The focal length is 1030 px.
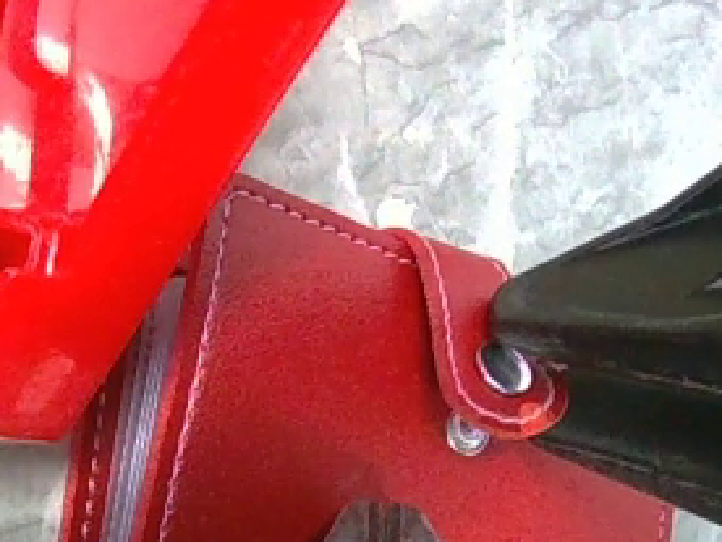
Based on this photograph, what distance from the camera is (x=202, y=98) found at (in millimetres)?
87

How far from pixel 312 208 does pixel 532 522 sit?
63mm

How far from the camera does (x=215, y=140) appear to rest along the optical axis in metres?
0.090

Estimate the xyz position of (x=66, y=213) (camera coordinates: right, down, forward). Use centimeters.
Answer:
(-2.7, -0.5, 9.7)

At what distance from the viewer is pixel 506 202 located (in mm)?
199

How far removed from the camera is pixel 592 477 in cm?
17.5

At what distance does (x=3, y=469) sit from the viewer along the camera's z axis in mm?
137

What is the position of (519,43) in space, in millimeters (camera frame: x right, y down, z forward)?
(31, -44, 206)

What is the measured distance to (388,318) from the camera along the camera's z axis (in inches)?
6.05

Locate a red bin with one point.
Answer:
[163,58]

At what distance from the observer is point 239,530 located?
13.5 centimetres

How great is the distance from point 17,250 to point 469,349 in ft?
0.253

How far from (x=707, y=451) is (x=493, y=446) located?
37mm

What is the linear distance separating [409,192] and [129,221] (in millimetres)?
97

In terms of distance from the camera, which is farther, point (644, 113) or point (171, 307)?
point (644, 113)

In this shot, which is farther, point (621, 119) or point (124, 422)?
point (621, 119)

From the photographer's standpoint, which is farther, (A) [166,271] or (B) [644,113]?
(B) [644,113]

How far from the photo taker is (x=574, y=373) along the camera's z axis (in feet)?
0.510
